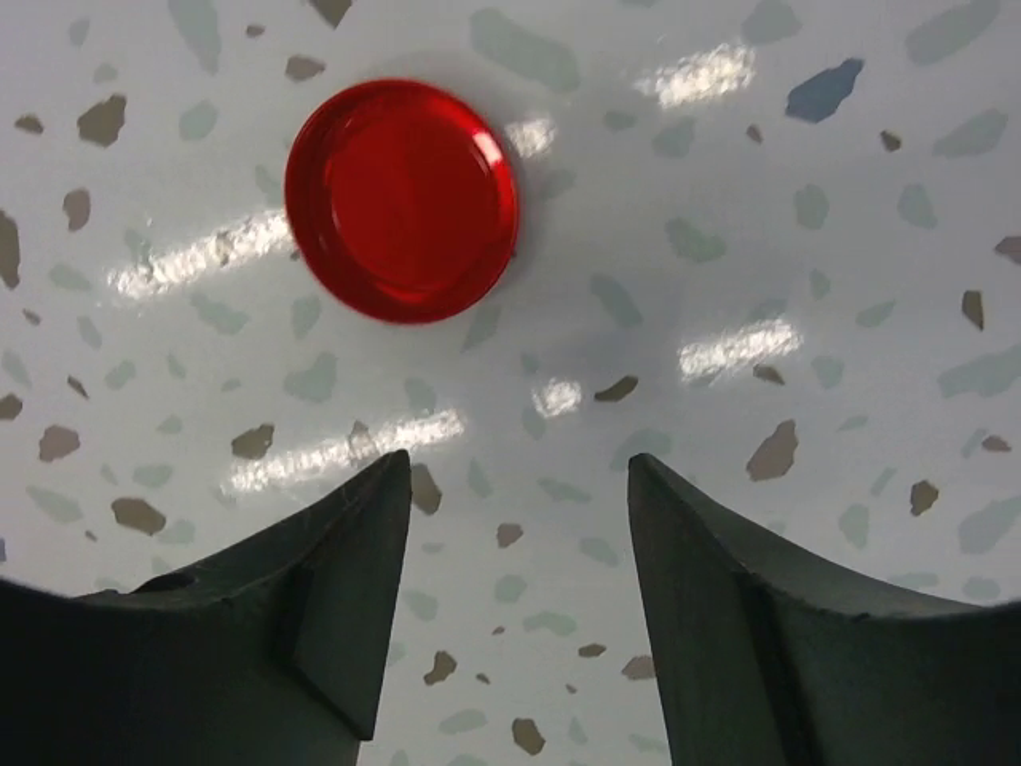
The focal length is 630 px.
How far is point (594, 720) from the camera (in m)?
0.248
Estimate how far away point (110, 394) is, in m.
0.216
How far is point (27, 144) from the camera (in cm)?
18.7
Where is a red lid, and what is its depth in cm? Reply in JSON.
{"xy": [399, 184], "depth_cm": 17.8}
